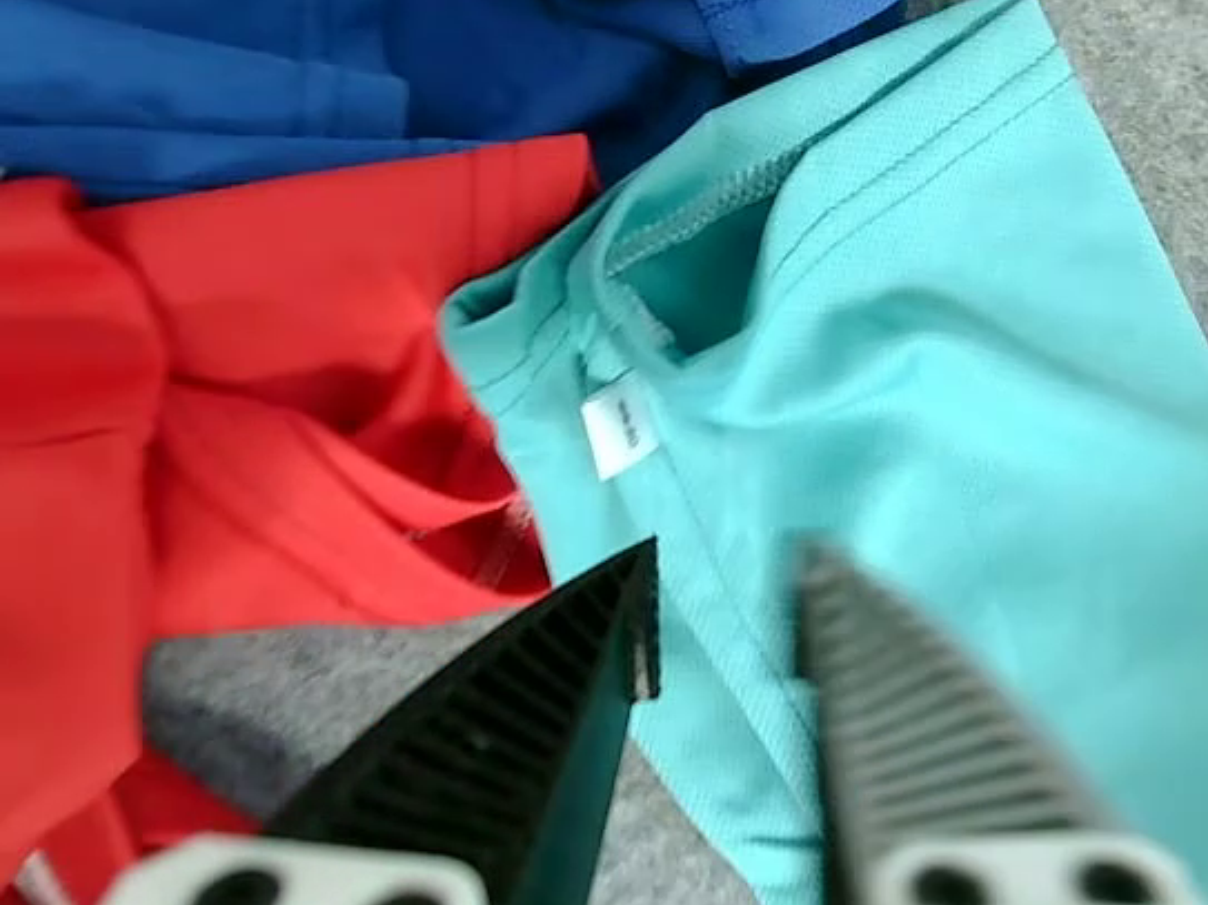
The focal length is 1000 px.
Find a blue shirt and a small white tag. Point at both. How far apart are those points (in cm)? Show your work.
Blue shirt: at (210, 36), depth: about 16.2 cm
Small white tag: at (615, 410), depth: about 16.8 cm
Offset in the image plane: about 8.8 cm
Depth offset = 16.8 - 16.2 = 0.6 cm
Total distance = sqrt(offset in the image plane^2 + depth offset^2) = sqrt(8.8^2 + 0.6^2) = 8.8 cm
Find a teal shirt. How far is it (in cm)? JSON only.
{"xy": [886, 307], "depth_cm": 19.2}
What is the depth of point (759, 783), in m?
0.20
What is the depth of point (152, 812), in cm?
16.2
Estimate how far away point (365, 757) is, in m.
0.09
